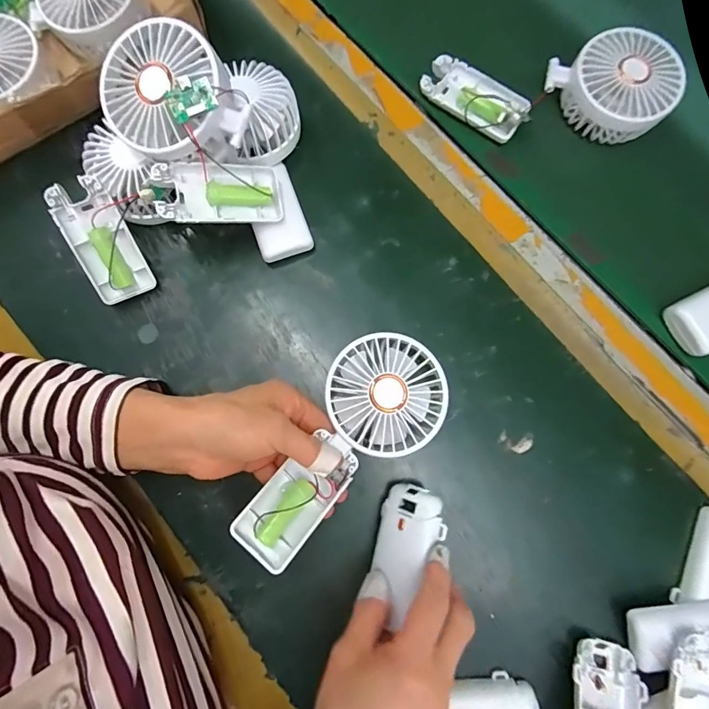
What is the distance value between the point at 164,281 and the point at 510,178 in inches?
12.56

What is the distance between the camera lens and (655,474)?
35.1cm

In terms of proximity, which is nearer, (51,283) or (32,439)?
(32,439)

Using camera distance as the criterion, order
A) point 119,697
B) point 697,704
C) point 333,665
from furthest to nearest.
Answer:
point 697,704 → point 333,665 → point 119,697

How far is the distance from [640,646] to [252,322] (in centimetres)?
37.4

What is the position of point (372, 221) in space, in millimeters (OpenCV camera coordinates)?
(15, -115, 365)

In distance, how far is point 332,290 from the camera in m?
0.357

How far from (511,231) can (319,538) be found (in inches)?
11.76

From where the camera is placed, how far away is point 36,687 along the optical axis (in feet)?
0.593

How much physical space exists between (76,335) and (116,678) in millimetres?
250

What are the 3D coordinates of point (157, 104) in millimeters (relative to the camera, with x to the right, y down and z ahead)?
(-134, -170, 277)

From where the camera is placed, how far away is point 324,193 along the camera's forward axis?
0.368 meters

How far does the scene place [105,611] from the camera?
0.707 feet

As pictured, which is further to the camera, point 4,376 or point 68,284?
point 68,284

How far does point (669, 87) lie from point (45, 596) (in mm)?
553

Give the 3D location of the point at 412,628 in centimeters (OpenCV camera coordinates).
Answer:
(3.3, 15.8, 25.4)

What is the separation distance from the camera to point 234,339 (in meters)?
0.351

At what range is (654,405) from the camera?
350mm

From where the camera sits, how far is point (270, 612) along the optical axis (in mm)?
326

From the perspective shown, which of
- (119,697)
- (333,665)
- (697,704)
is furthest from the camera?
(697,704)

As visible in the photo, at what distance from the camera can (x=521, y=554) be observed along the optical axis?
1.122ft

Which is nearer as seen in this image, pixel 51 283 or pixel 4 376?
pixel 4 376

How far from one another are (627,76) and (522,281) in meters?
0.192
